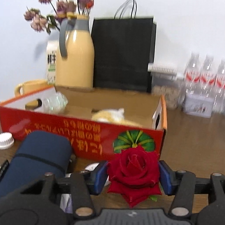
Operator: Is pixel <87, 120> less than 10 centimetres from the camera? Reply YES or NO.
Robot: NO.
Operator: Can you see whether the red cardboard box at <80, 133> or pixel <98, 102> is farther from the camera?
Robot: Pixel <98, 102>.
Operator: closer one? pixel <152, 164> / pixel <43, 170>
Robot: Pixel <152, 164>.
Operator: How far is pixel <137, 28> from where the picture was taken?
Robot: 52.8 centimetres.
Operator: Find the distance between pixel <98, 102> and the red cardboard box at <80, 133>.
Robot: 23.2 centimetres.
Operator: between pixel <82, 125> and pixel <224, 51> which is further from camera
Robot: Pixel <224, 51>.
